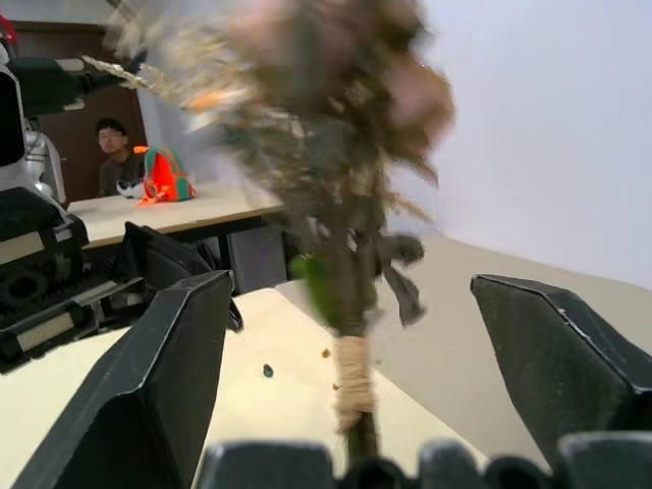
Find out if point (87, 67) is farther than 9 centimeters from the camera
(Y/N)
Y.
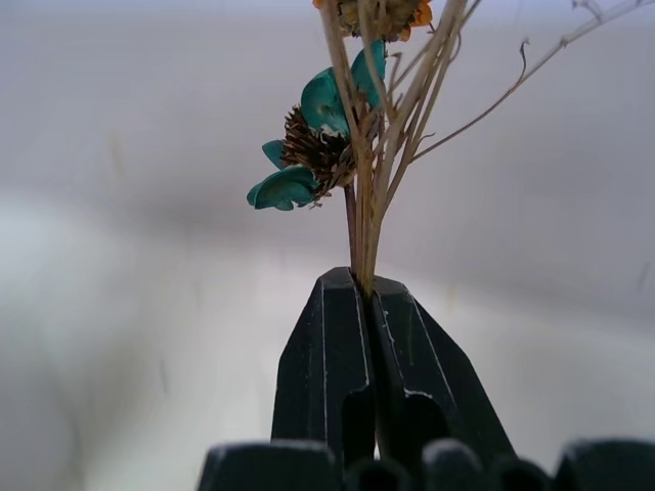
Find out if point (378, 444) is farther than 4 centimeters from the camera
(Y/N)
Y.
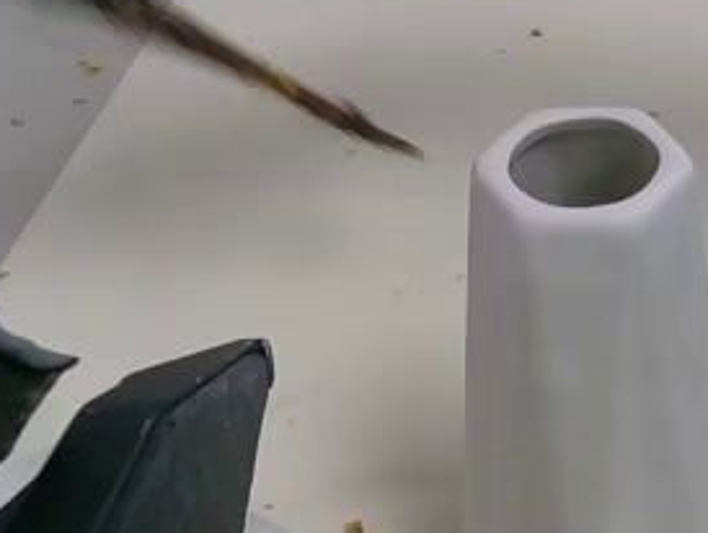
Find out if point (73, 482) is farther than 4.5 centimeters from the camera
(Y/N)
Y.
